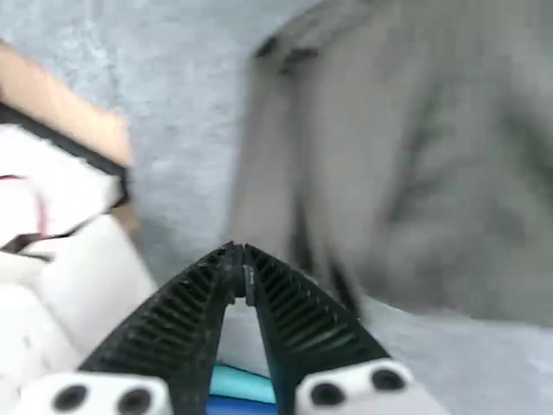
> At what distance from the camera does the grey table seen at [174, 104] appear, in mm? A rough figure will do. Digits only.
149
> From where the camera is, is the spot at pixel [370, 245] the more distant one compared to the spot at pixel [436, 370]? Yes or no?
No.
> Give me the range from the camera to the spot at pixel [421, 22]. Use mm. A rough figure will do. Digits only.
127
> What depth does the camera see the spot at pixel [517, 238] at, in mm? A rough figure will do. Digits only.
160
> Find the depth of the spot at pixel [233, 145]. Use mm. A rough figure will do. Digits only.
155
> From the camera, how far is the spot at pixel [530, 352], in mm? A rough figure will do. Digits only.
193
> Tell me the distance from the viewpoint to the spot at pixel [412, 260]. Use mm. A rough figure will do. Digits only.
173
